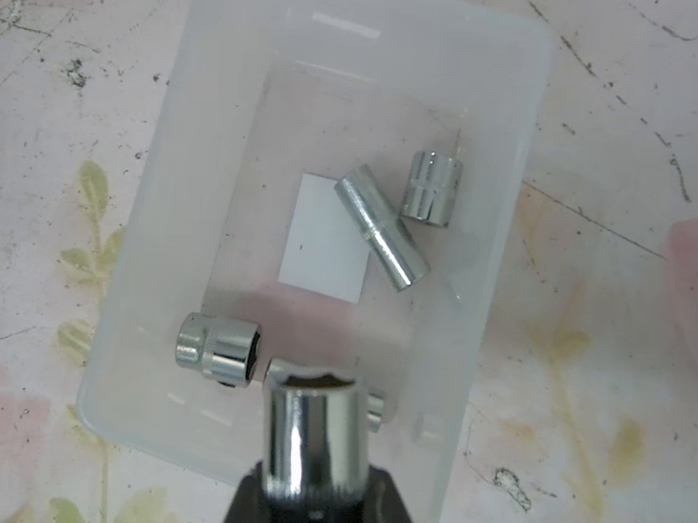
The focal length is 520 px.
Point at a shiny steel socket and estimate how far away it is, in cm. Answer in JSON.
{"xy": [385, 232], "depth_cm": 20.3}
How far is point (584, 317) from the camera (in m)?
0.21
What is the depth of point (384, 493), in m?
0.08
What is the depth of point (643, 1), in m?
0.22
